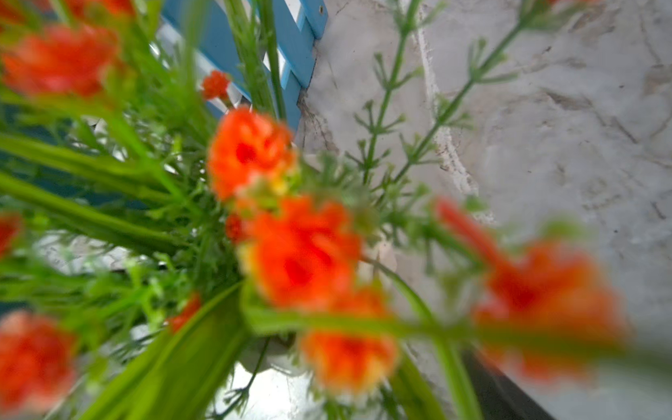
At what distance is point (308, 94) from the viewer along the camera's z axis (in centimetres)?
20.4

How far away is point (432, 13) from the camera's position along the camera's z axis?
0.604 feet

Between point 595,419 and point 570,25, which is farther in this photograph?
point 570,25

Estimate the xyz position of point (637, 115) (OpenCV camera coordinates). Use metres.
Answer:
(0.160, -0.047, 0.151)

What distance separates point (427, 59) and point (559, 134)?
0.089 m

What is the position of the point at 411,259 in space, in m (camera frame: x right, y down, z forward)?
(0.045, 0.028, 0.169)

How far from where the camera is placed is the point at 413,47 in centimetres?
18.8

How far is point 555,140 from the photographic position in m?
0.159

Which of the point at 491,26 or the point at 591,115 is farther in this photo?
the point at 491,26

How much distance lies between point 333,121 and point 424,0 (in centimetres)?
10.1

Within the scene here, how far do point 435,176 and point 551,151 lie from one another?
6.2cm

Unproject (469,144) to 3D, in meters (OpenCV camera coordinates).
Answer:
(0.081, -0.038, 0.170)

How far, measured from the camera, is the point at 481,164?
0.167 m

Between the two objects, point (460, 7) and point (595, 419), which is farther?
point (460, 7)

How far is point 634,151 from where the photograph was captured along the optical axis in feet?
0.490

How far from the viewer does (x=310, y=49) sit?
0.203 meters

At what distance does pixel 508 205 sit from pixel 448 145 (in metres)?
0.046

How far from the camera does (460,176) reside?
169mm

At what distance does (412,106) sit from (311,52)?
0.295 feet

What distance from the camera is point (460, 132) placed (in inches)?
6.79
